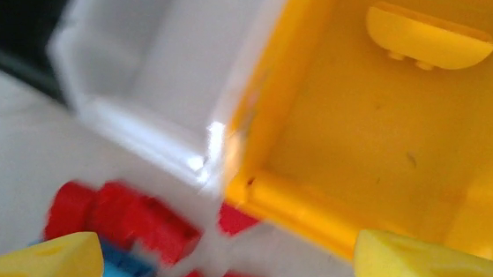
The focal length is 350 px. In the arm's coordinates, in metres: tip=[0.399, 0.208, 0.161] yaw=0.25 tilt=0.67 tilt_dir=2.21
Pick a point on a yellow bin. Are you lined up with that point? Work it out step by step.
Yellow bin: at (295, 197)
Spot straight below the gripper: (280, 209)
Gap right in the image ≈ 0.009 m
Gap up in the image ≈ 0.007 m
Image right, in the arm's axes = (cos(yaw), sin(yaw)) = (cos(0.25), sin(0.25)) = (0.969, 0.247)
Image up, in the arm's axes = (-sin(yaw), cos(yaw)) = (-0.247, 0.969)
Move = gap right × image right + gap up × image up = 0.009 × (0.969, 0.247) + 0.007 × (-0.247, 0.969) = (0.007, 0.009) m
Target = tip + move = (0.399, 0.208) + (0.007, 0.009) = (0.406, 0.217) m
Length of the move = √(0.007² + 0.009²) = 0.011 m
Lined up (within 0.02 m)? 0.011 < 0.02, so yes
